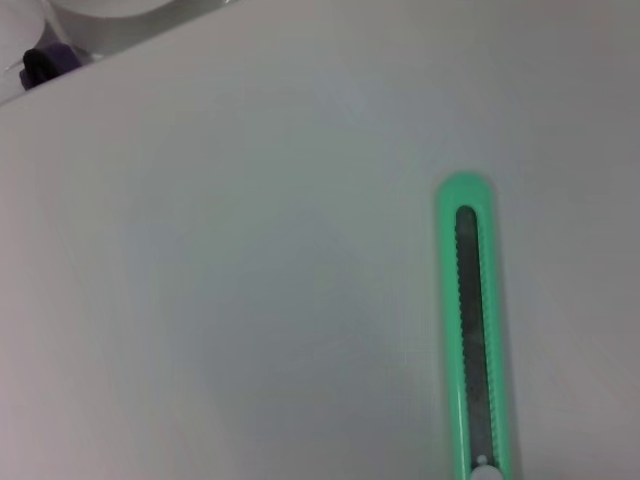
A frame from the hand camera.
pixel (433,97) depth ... 20 centimeters.
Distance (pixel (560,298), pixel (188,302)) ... 11 centimeters.
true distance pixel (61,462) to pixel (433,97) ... 14 centimeters.
